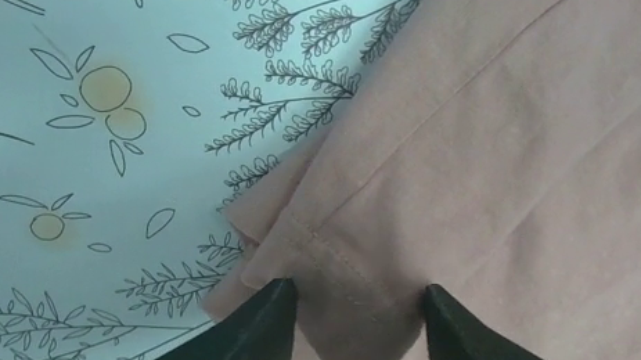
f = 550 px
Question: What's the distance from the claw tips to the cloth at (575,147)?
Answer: about 8.5 centimeters

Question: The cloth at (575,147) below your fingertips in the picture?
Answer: no

